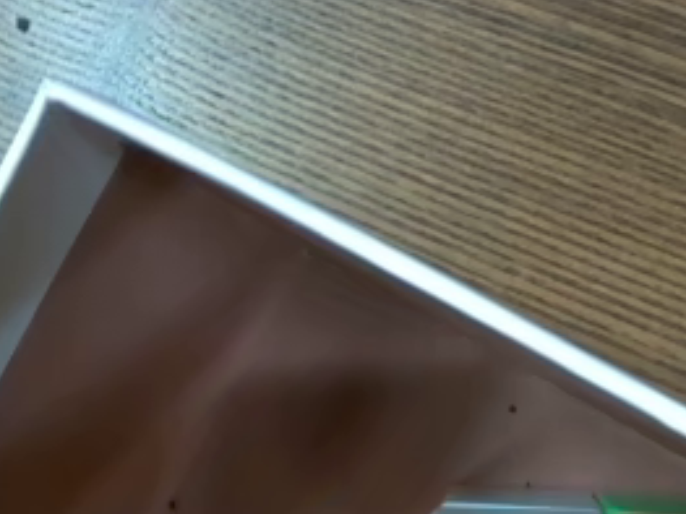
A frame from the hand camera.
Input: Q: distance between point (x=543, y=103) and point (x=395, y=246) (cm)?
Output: 3.8 centimetres
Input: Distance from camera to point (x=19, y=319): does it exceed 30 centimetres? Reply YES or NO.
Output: NO
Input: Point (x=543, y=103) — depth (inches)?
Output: 6.2 inches
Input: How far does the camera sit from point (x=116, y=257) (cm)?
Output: 16.8 centimetres
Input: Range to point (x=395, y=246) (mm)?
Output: 159 millimetres
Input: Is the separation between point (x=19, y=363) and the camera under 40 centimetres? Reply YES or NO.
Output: YES
